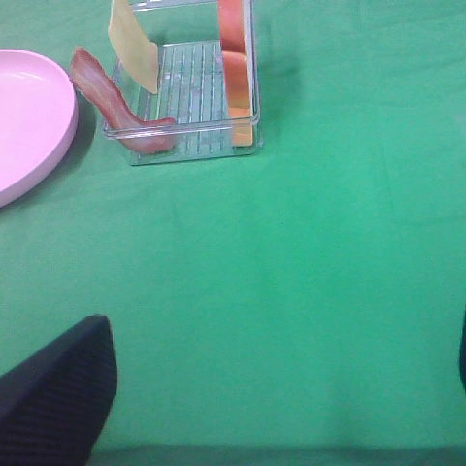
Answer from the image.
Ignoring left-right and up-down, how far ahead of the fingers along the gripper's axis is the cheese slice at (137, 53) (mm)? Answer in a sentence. For the fingertips to be even with the cheese slice at (137, 53), the arm must advance 416 millimeters.
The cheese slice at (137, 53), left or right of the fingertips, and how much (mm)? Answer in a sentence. In the left-right direction, the cheese slice at (137, 53) is displaced from the claw by 135 millimeters left.
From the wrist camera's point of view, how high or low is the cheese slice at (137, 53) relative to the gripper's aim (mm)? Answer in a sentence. In the gripper's frame, the cheese slice at (137, 53)'s up/down displacement from the approach line is 54 millimeters up.
